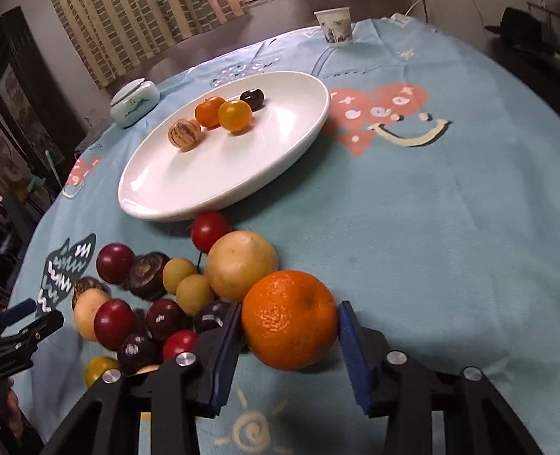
How far off is the point at x=172, y=136 from whoever took this picture? Tell me briefly.
Somewhere near 293 mm.
How far off is the point at x=97, y=332 from whoever took this picture? Tell me briefly.
Somewhere near 150 mm.
How far off is the white oval plate seen at x=159, y=189 from whoever took this picture? Tell me briefly.
Somewhere near 277 mm.
How far off is the paper cup seen at x=335, y=26 from whoever took this picture? Tell me briefly.
Somewhere near 397 mm.
How far off is the pale green lidded jar seen at x=133, y=103 from whoever took this picture? Tell me briefly.
Somewhere near 504 mm.
How far off is the point at x=183, y=279 from whoever took this picture? Tell me briefly.
Somewhere near 167 mm.
